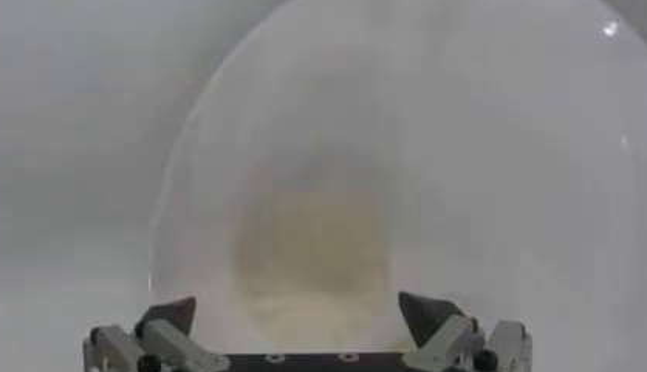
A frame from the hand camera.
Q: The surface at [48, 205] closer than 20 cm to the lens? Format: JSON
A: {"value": false}
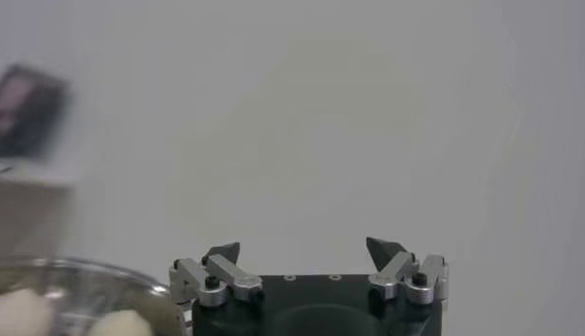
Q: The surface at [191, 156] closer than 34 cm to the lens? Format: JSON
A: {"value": false}
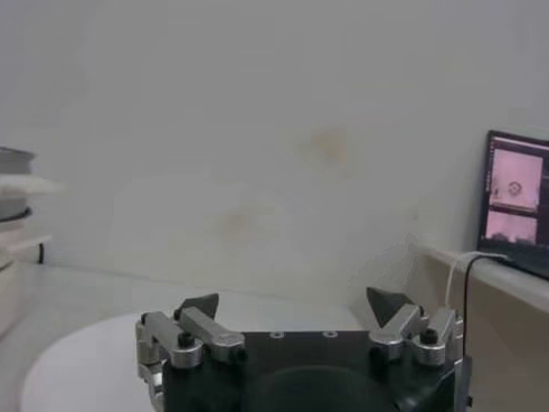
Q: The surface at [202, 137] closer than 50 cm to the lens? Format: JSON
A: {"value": false}
